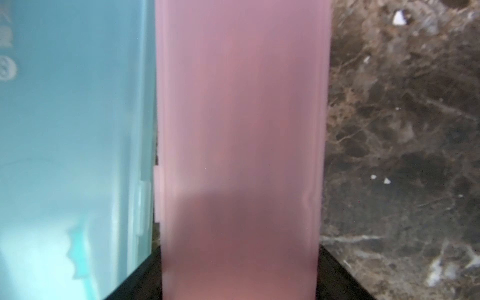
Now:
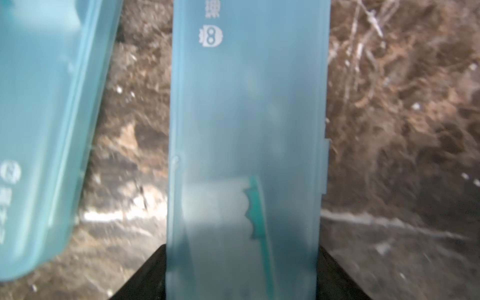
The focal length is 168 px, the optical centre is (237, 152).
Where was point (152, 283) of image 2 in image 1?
on the gripper
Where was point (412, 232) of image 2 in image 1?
[330, 243]
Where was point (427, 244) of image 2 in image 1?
[346, 251]
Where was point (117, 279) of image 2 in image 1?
out of view
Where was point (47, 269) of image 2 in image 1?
out of view
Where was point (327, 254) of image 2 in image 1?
on the gripper
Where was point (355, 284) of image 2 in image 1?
on the gripper
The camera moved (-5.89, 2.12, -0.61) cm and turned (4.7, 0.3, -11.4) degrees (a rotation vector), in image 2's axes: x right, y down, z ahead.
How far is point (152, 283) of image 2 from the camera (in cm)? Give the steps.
Same point in image 1: it moves with the camera, so can't triangulate
Depth: about 6.9 cm
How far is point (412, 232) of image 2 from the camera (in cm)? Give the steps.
Same point in image 1: (330, 243)
Lens distortion: small, but non-square pixels can throw off triangulation
Depth: about 9.4 cm
